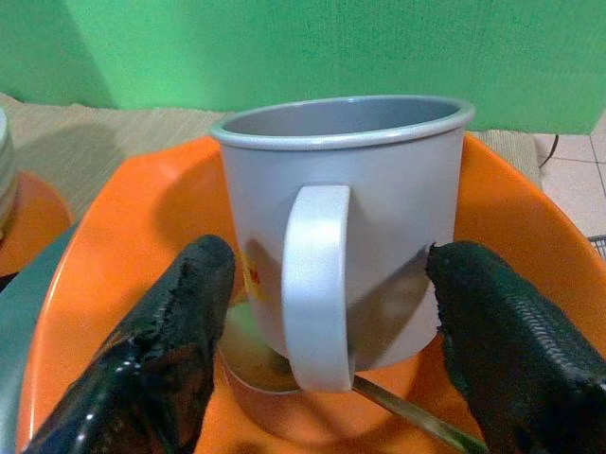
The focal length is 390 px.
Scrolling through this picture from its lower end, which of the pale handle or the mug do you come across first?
the pale handle
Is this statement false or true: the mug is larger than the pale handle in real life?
true
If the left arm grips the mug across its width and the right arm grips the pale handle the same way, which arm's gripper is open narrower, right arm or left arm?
right arm
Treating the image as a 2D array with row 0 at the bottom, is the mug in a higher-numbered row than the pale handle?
yes
